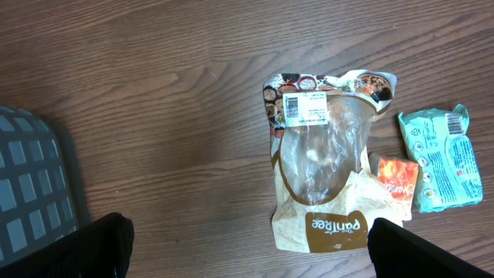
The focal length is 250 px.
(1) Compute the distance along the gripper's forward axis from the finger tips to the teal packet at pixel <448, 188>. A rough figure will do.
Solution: Ignoring sideways offset, the teal packet at pixel <448, 188> is ahead of the fingertips along the gripper's axis by 16cm.
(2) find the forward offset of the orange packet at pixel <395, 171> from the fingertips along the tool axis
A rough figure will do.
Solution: The forward offset of the orange packet at pixel <395, 171> from the gripper's fingertips along the tool axis is 18cm.
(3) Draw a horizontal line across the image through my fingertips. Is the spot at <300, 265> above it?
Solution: No.
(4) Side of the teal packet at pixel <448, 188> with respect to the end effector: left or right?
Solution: Relative to my fingers, the teal packet at pixel <448, 188> is on my right.
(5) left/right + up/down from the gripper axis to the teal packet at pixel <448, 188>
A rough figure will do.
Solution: The in-plane displacement from the gripper axis to the teal packet at pixel <448, 188> amounts to 24cm to the right and 11cm down.
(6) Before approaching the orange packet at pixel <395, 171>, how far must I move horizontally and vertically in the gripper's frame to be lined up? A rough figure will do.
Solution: The in-plane displacement from the gripper axis to the orange packet at pixel <395, 171> amounts to 17cm to the right and 9cm down.
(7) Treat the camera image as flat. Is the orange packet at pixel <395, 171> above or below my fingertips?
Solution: The orange packet at pixel <395, 171> appears above the fingertips in the camera image.
